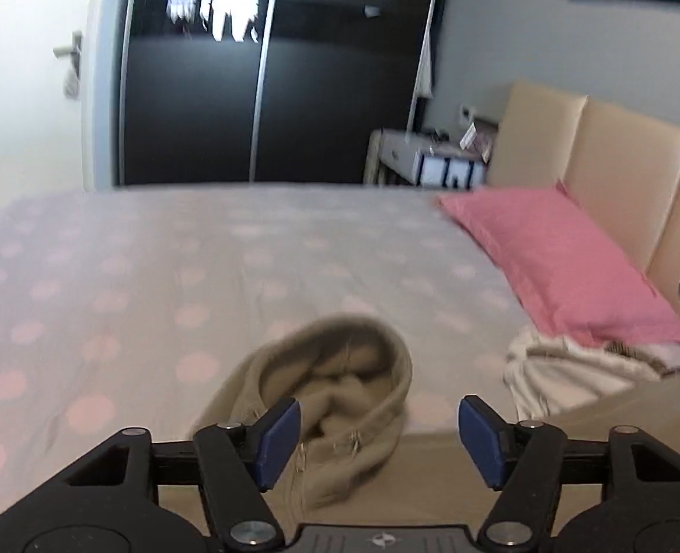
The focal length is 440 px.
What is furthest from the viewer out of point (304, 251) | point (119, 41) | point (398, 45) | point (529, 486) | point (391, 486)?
point (398, 45)

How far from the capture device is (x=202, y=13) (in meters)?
1.930

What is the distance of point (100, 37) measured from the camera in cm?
177.7

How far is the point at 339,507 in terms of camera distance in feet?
1.269

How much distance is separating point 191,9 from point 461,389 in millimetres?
2251

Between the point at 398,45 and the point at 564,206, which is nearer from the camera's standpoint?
the point at 564,206

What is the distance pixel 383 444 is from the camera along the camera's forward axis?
0.477m

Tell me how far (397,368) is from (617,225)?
1.045m

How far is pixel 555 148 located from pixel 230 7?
5.761 feet

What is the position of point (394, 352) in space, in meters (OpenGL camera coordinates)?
(0.072, -0.103, -0.581)

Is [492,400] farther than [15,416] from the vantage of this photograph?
Yes

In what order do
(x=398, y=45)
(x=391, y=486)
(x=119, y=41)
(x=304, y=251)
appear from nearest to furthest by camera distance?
1. (x=391, y=486)
2. (x=304, y=251)
3. (x=119, y=41)
4. (x=398, y=45)

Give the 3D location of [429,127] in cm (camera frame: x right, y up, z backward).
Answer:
(51.4, 88.4, -244.8)

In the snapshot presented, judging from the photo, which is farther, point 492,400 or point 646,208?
point 646,208

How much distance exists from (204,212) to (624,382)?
3.646 feet

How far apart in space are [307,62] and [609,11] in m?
1.556

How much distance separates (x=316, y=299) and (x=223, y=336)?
0.219 meters

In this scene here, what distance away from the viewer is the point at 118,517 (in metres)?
0.059

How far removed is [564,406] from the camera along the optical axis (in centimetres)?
55.5

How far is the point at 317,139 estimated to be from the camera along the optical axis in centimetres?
241.0

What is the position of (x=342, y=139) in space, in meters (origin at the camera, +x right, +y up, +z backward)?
(0.004, 0.786, -2.445)

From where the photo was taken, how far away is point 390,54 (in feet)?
7.449

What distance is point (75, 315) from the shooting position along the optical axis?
719mm
